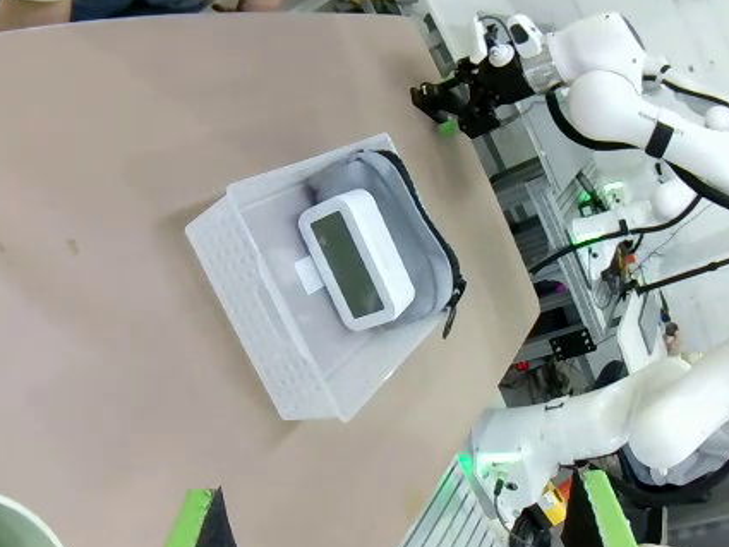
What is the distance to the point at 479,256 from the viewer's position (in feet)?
3.27

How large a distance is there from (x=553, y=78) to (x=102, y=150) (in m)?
0.65

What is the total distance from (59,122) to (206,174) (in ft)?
0.51

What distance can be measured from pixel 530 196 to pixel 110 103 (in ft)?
5.93

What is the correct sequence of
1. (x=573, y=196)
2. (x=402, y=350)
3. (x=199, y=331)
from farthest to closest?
(x=573, y=196)
(x=402, y=350)
(x=199, y=331)

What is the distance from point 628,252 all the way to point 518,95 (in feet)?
5.56

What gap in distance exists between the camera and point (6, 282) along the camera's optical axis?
14.81 inches

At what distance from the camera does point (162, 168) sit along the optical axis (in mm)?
522

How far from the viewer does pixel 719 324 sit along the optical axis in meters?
3.15

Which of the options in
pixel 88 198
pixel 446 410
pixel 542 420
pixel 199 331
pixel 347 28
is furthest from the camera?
pixel 542 420

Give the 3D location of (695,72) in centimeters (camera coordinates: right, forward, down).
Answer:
(156.9, 257.8, -98.7)

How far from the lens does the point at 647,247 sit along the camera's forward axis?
2801 mm

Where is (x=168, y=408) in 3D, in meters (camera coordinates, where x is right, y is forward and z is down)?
(-0.151, 0.453, 0.103)

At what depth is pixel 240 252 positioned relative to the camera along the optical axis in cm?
48.8

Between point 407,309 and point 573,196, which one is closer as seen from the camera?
point 407,309

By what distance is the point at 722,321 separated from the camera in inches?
123.39

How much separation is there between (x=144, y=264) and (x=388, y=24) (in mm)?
700

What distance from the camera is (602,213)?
2.23 metres

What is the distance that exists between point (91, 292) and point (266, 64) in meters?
0.38

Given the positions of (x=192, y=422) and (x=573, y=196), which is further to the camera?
(x=573, y=196)

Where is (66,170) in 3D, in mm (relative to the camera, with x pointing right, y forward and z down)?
(-231, 442, -84)

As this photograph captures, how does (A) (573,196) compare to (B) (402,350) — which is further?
(A) (573,196)

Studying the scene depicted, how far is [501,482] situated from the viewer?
3.391 ft
